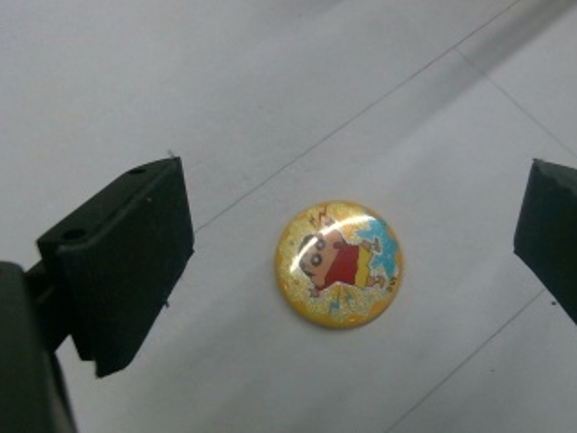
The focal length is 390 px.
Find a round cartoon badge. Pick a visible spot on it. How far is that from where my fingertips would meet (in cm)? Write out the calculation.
Where the fingertips would meet: pixel (345, 199), depth: about 10.8 cm
Round cartoon badge: pixel (338, 253), depth: about 13.6 cm
Forward = object depth - fingertip depth = 13.6 - 10.8 = 2.8 cm
Right of the fingertips: about -0.1 cm
Down from the fingertips: about 1.7 cm
Straight-line distance = sqrt(forward^2 + right^2 + down^2) = sqrt(2.8^2 + (-0.1)^2 + 1.7^2) = 3.3 cm
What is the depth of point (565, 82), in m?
0.157
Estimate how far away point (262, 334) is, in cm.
13.4
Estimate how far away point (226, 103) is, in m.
0.162
